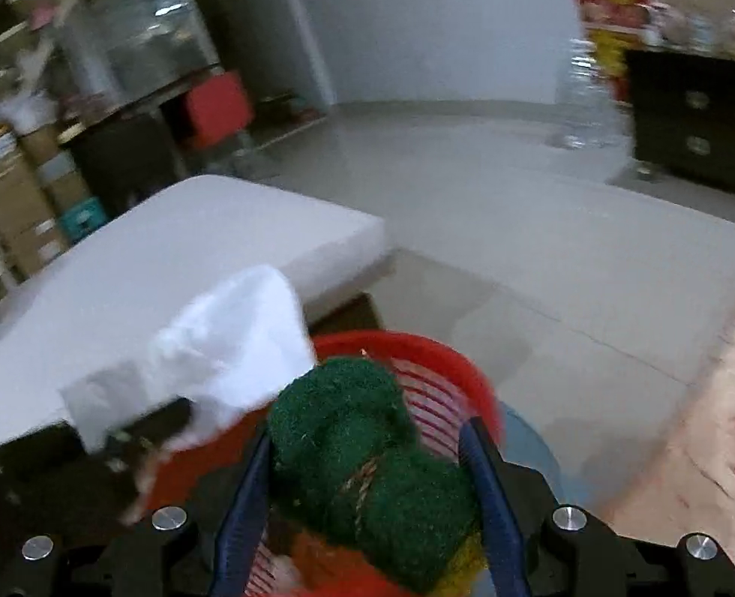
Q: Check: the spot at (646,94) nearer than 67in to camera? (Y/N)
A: Y
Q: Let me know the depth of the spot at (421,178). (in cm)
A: The camera is 183.2cm from the spot at (421,178).
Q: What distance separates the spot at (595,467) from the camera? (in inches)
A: Roughly 24.7in.
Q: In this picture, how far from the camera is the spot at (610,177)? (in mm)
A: Its depth is about 1364mm.
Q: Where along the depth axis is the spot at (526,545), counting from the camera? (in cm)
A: Looks like 6.8cm.
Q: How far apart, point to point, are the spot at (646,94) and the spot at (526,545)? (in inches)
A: About 56.7in apart.
